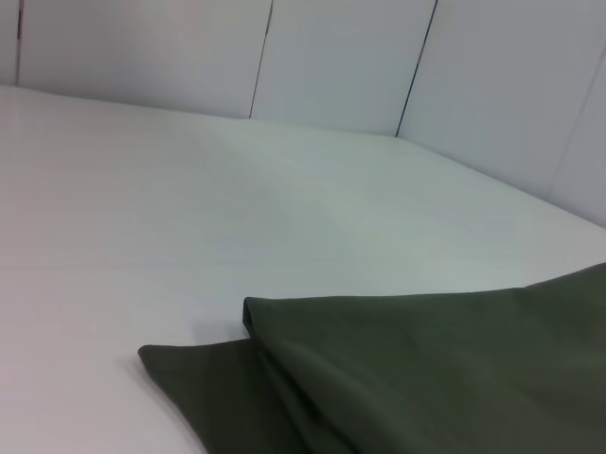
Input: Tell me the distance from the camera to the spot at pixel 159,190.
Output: around 610mm
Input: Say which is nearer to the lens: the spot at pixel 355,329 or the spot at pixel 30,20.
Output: the spot at pixel 355,329
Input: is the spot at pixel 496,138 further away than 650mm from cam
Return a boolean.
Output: true
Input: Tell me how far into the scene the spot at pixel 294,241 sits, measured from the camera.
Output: around 559mm
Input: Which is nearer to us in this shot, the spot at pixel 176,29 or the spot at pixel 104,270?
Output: the spot at pixel 104,270
